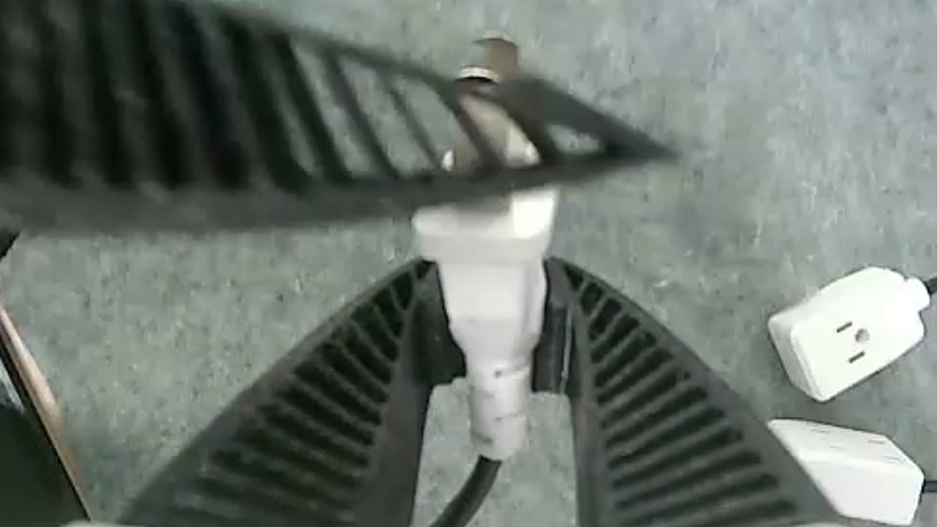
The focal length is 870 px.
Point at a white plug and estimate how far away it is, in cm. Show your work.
Position in the image: (834, 341)
Endpoints: (783, 367), (924, 288)
Size in pixels = √((924 - 783)² + (367 - 288)²) = 162 px
Physical size ≈ 6.0 cm
Distance from the camera = focal length × physical size / size in pixels = 870 × 6.0 / 162 = 32.2 cm
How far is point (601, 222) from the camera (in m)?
0.31
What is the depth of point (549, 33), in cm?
31.6
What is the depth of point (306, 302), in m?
0.29
